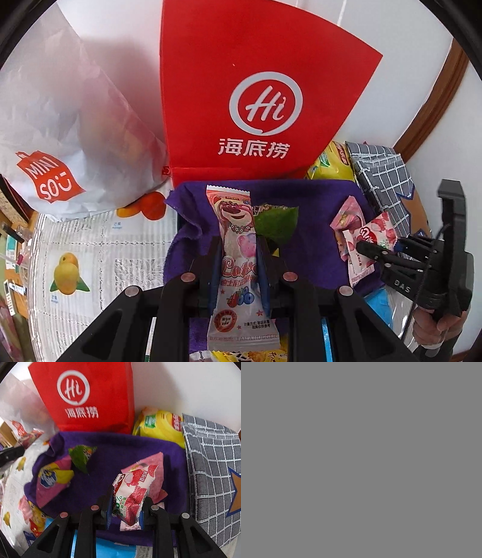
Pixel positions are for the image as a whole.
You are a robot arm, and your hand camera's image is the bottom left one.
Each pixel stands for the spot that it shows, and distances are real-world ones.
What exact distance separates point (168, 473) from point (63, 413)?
0.921 feet

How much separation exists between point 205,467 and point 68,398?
0.32 meters

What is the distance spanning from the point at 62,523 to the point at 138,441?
0.20 meters

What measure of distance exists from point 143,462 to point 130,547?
0.456ft

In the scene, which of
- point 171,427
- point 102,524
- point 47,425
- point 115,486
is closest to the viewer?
point 102,524

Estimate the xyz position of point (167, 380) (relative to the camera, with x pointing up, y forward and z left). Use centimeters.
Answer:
(20.5, 17.9, -11.7)

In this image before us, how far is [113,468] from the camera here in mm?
217

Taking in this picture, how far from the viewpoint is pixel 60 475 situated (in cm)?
16.9

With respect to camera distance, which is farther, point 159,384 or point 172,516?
point 159,384

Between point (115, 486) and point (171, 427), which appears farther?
point (171, 427)

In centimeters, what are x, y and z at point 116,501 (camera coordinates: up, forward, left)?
(-3.9, 8.9, 0.4)

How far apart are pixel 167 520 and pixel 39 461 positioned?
0.952ft

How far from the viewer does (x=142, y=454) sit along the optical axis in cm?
22.1

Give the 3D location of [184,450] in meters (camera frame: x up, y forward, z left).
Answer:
(0.022, 0.196, -0.142)

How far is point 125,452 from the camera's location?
23.2cm

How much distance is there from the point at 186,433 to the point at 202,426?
8.8 centimetres

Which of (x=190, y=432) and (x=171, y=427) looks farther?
(x=171, y=427)

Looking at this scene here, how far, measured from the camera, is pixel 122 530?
0.14 metres

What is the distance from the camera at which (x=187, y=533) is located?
0.141 feet

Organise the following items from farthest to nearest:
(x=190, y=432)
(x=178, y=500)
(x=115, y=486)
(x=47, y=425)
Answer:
(x=47, y=425), (x=190, y=432), (x=178, y=500), (x=115, y=486)

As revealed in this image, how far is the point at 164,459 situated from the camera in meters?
0.20

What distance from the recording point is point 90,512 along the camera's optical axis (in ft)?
0.23

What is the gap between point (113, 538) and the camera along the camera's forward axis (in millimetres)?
119
